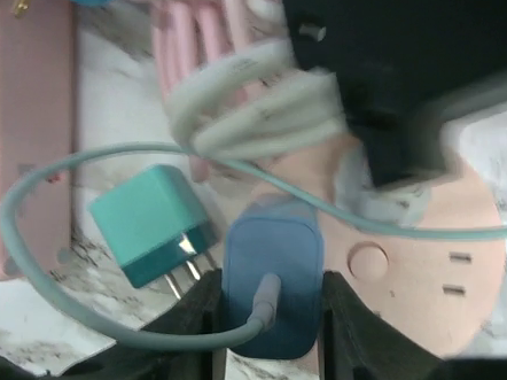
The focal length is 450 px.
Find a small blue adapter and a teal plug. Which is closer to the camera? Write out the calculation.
Small blue adapter: at (275, 239), depth ≈ 12.2 cm
Teal plug: at (154, 224), depth ≈ 19.7 cm
Compare the depths: 12.2 < 19.7
Answer: small blue adapter
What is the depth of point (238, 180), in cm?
21.9
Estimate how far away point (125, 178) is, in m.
0.221
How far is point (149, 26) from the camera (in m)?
0.213
